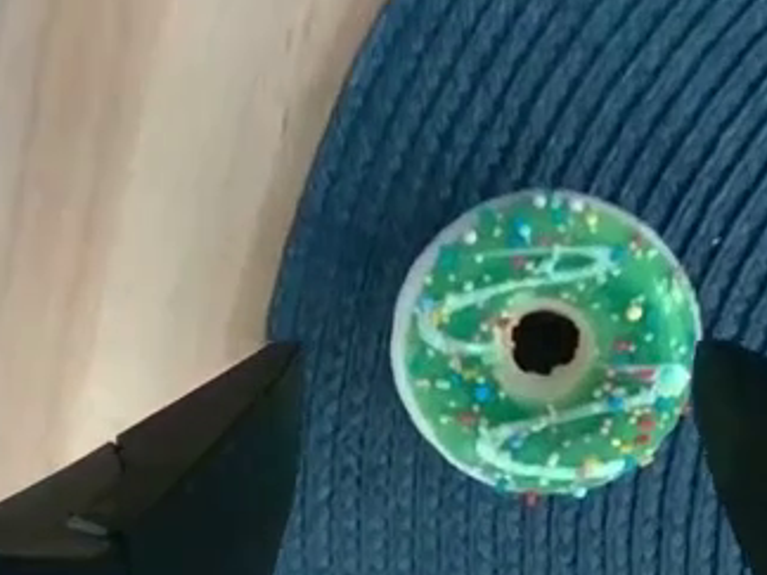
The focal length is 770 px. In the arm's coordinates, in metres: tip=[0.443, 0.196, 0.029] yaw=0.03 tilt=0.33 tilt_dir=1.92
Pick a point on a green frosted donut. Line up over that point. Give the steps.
Green frosted donut: pixel (545, 337)
Where the gripper would land: (518, 364)
Offset right in the image: about 0.004 m
Offset up in the image: about 0.004 m
Image right, in the arm's axes = (cos(yaw), sin(yaw)) = (cos(0.03), sin(0.03)) = (1.000, 0.030)
Image up, in the arm's axes = (-sin(yaw), cos(yaw)) = (-0.030, 1.000)
Move = offset right * image right + offset up * image up = 0.004 * (1.000, 0.030) + 0.004 * (-0.030, 1.000) = (0.004, 0.004) m
New position = tip + move = (0.443, 0.196) + (0.004, 0.004) = (0.447, 0.200) m
Distance to move = sqrt(0.004^2 + 0.004^2) = 0.006 m
Lined up before moving (within 0.02 m)? 0.006 < 0.02, so yes
